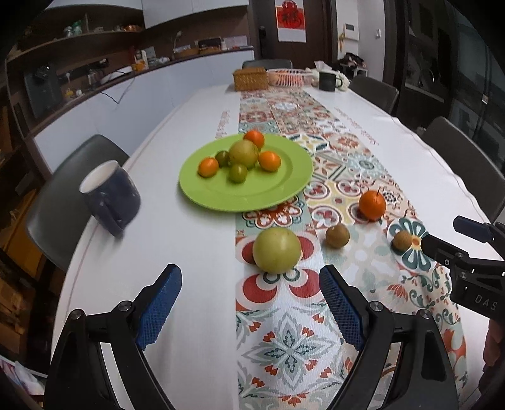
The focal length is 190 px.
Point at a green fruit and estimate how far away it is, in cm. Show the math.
Location: (276, 248)
Edges: (252, 250), (301, 250)
Size in pixels = 301 − 252 = 49 px
Real size ≈ 4.8 cm
Depth = focal length × real size / size in pixels = 190 × 4.8 / 49 = 18.6 cm
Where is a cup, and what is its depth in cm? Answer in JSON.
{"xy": [111, 195], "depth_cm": 22.4}
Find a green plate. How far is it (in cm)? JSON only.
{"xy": [264, 190], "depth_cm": 28.1}
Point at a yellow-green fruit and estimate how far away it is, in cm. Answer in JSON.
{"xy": [337, 235], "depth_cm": 19.8}
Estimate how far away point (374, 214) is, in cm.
21.8
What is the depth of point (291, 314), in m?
0.168
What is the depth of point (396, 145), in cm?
37.4
